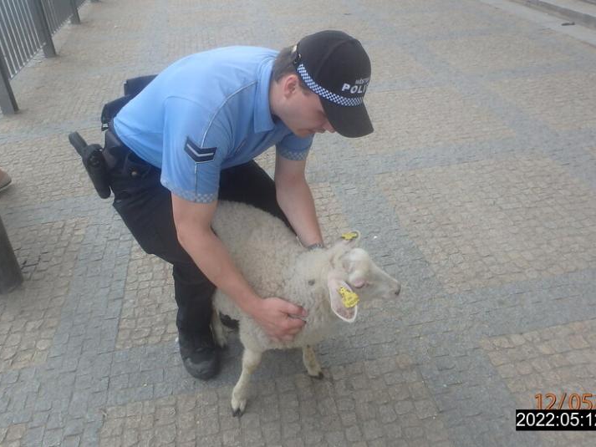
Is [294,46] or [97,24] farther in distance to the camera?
[97,24]

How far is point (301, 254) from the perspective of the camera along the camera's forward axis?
2277 millimetres

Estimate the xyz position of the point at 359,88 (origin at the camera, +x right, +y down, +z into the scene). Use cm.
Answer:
(21, -46, 178)

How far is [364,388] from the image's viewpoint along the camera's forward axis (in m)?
2.51

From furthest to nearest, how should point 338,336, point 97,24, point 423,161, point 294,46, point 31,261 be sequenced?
point 97,24 > point 423,161 > point 31,261 > point 338,336 > point 294,46

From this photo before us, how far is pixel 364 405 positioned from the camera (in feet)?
7.98

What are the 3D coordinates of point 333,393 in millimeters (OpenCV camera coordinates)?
(172, 816, 2494)

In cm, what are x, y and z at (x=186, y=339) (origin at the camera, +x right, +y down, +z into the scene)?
(-56, 58, 261)

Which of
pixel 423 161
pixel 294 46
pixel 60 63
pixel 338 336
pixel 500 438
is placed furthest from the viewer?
pixel 60 63

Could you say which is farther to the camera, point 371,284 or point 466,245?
point 466,245

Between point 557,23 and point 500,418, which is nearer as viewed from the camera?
point 500,418

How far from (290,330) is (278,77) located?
99 centimetres

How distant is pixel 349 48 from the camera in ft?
5.68

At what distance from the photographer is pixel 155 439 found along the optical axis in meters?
2.31

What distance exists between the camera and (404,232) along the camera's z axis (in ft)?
11.7

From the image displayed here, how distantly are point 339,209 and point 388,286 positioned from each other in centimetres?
182

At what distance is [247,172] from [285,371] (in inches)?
40.2

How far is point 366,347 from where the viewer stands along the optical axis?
273 centimetres

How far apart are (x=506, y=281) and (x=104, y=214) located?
2.82m

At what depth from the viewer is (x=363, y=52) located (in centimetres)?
176

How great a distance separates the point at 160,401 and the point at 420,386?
125 centimetres

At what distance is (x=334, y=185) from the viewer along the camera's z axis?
4154 mm

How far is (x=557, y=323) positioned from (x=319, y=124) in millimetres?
1846
